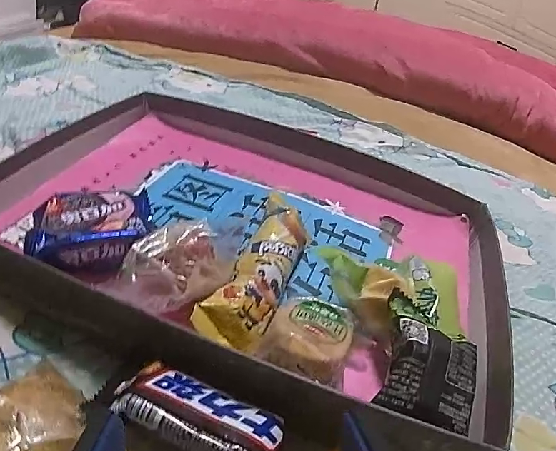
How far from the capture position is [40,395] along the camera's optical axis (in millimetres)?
132

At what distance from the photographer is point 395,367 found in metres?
0.171

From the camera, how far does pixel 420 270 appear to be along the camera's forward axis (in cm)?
23.5

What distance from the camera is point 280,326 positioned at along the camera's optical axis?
0.574 feet

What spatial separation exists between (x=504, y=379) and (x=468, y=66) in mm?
606

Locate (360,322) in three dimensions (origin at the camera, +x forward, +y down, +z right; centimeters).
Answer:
(19.7, 4.4, 3.9)

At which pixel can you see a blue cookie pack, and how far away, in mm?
(90, 227), 203 mm

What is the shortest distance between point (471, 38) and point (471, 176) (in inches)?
38.08

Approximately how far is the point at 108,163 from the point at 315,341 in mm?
215

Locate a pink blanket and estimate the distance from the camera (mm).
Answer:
(454, 63), 637 mm

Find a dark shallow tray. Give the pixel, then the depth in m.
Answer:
[492,305], 0.231 m

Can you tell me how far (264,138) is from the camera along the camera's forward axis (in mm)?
358

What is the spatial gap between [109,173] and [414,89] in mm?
490

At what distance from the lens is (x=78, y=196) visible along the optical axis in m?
0.225

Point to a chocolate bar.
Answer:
(200, 412)

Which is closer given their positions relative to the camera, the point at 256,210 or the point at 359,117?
the point at 256,210

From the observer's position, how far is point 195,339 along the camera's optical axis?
154 mm

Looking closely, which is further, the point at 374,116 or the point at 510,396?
the point at 374,116

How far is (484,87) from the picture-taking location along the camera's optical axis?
2.031 ft

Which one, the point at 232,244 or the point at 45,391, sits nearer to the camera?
the point at 45,391

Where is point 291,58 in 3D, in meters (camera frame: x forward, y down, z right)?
(0.621, -0.249, 0.024)
